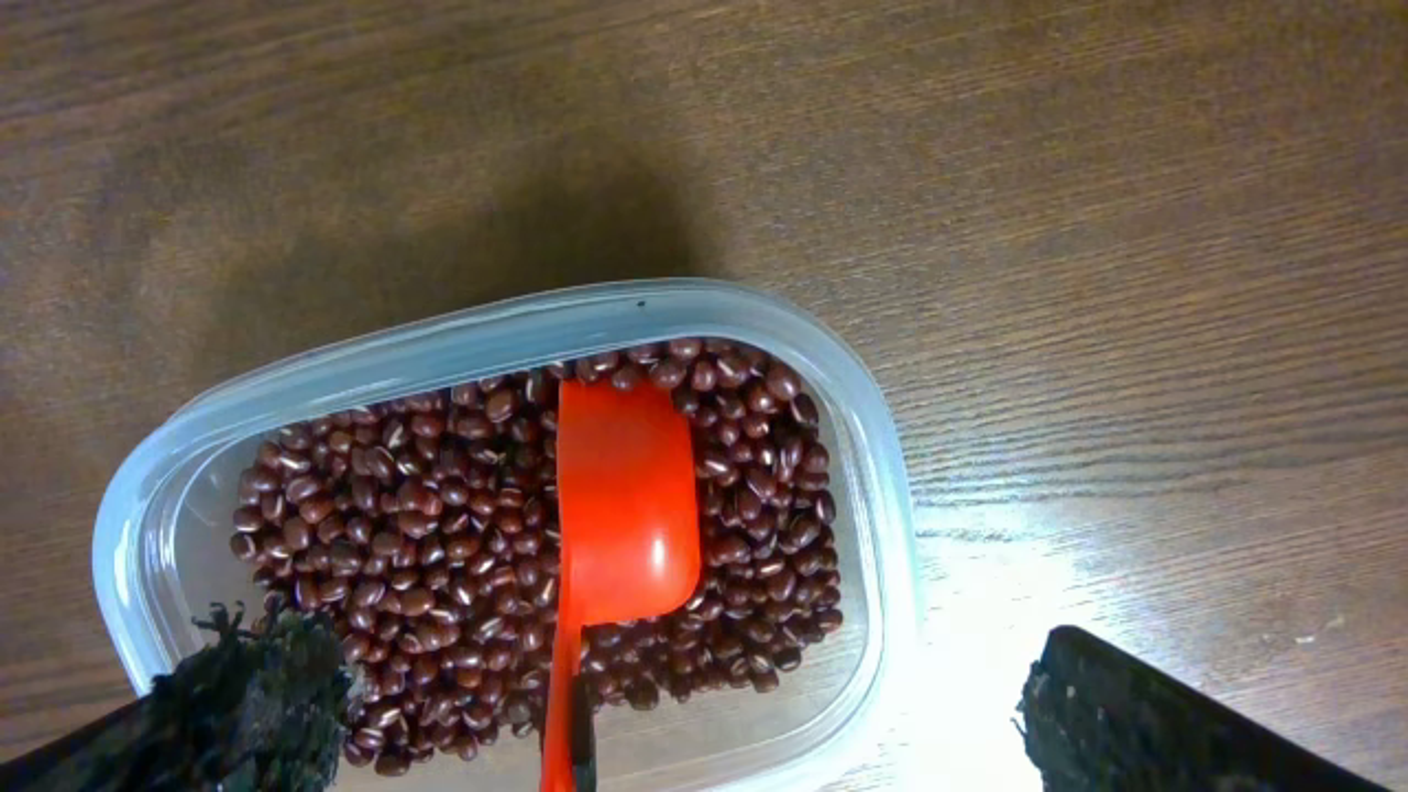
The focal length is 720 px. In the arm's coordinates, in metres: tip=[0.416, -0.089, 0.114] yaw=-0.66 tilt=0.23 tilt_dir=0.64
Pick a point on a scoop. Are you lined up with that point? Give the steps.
Scoop: at (628, 513)
Going straight down, the gripper lands at: (682, 506)
Gap right in the image ≈ -0.011 m
Gap up in the image ≈ 0.000 m
Image right, in the arm's axes = (cos(yaw), sin(yaw)) = (cos(-0.66), sin(-0.66)) = (0.790, -0.613)
Image up, in the arm's axes = (-sin(yaw), cos(yaw)) = (0.613, 0.790)
Move = gap right × image right + gap up × image up = -0.011 × (0.790, -0.613) + 0.000 × (0.613, 0.790) = (-0.009, 0.007) m
New position = tip + move = (0.416, -0.089) + (-0.009, 0.007) = (0.407, -0.082) m
Length of the move = √((-0.009)² + 0.007²) = 0.011 m
Lined up (within 0.02 m)? 0.011 < 0.02, so yes
